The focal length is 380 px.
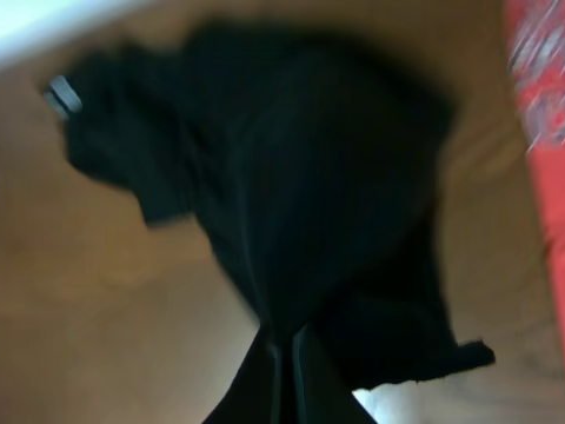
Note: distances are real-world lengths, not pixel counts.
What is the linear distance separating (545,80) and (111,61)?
0.503 m

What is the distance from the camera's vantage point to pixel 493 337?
383 mm

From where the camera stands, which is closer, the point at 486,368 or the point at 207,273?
the point at 486,368

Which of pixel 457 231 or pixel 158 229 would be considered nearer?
pixel 457 231

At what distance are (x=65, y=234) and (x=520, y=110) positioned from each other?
1.822ft

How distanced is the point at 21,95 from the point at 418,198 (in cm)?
53.5

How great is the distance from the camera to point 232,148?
16.79 inches

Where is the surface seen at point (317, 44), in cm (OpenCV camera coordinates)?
(4.0, -19.1, 43.3)

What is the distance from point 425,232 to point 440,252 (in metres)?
0.026

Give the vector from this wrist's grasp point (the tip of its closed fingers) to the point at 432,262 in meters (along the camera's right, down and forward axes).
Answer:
(0.157, 0.018, 0.305)

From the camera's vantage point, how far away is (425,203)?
40.1cm

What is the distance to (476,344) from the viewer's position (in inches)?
15.23

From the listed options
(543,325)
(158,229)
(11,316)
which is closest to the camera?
(543,325)

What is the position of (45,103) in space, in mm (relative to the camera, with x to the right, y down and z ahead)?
(-320, -147, 512)

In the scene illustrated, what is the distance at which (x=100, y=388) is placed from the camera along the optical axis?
476 millimetres

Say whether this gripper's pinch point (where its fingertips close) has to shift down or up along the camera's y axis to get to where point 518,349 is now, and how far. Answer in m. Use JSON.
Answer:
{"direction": "down", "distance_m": 0.103}

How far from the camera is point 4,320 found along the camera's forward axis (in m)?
0.512

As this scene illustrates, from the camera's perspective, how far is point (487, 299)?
1.267ft

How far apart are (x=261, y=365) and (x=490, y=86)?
422 mm

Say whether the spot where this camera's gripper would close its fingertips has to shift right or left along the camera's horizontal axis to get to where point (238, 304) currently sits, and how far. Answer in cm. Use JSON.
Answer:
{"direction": "left", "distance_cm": 5.1}

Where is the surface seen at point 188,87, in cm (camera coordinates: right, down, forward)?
(-11.2, -14.9, 45.8)

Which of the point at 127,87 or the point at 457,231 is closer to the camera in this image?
the point at 457,231

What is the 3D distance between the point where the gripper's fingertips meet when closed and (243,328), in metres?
0.362

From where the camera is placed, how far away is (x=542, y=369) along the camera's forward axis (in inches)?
14.66

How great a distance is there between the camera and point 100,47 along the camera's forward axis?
496 millimetres

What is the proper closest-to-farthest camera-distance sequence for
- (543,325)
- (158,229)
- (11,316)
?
(543,325), (158,229), (11,316)

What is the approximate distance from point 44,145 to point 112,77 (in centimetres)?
13.4
